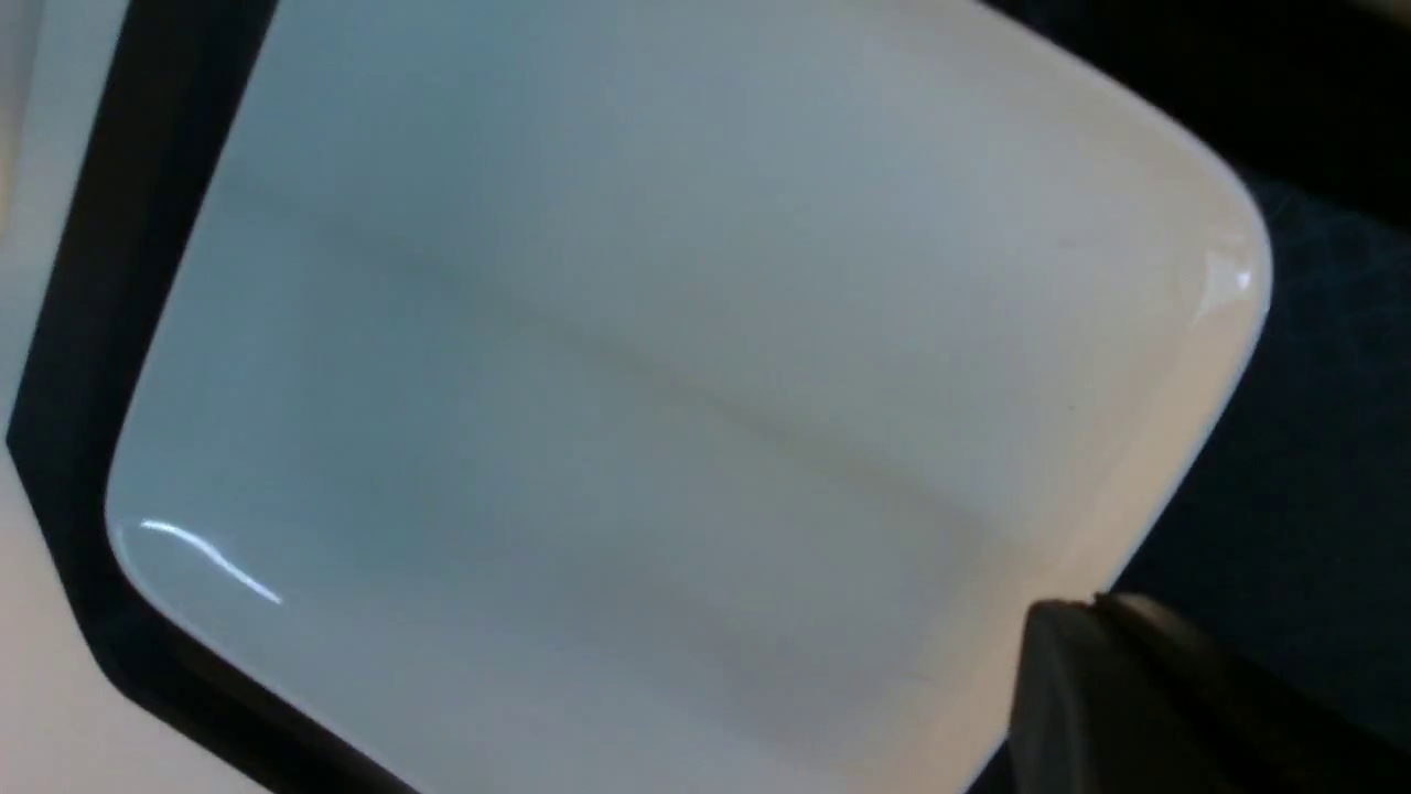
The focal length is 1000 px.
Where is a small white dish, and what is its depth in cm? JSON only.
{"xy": [708, 332], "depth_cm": 24.7}
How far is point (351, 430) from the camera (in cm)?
28.0
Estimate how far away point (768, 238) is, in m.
0.239
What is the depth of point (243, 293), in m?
0.281
